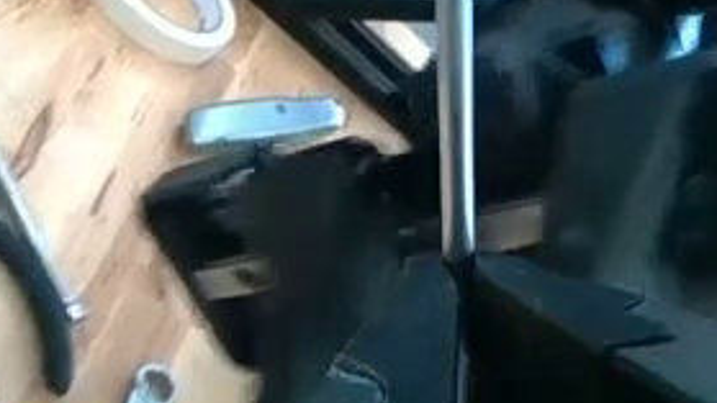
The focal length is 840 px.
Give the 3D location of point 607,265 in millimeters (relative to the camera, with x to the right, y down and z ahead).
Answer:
(36, 9, 119)

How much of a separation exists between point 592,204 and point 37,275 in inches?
11.16

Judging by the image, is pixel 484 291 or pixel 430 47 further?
pixel 430 47

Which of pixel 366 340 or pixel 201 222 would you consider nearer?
pixel 366 340

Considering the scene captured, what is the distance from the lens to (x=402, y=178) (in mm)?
178

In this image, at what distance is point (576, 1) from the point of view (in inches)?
7.78

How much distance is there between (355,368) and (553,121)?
104 millimetres

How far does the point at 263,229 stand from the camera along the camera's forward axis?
0.545 ft

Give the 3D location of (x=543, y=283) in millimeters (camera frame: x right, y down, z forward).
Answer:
(20, 9, 89)

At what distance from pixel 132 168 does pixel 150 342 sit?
9.9 cm

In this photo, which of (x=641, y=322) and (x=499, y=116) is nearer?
(x=641, y=322)

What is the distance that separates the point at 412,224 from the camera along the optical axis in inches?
7.05

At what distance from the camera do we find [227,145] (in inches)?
19.44

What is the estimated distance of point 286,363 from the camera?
0.146m

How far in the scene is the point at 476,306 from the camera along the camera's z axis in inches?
3.68

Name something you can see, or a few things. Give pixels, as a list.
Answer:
- thin silver rod (453, 91)

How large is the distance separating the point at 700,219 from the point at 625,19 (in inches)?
3.07

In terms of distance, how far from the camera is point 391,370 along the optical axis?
0.073 m
